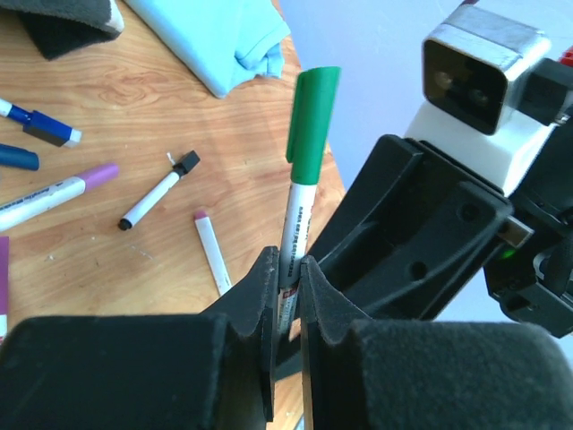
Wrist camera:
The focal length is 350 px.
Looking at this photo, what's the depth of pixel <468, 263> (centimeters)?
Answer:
15.7 centimeters
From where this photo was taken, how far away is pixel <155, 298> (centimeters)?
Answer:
26.7 centimeters
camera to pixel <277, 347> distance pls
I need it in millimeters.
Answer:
146 millimeters
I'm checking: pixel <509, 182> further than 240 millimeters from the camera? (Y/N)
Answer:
N
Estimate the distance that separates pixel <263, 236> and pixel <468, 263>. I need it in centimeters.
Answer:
27.2 centimeters
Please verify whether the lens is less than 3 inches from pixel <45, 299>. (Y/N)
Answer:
N
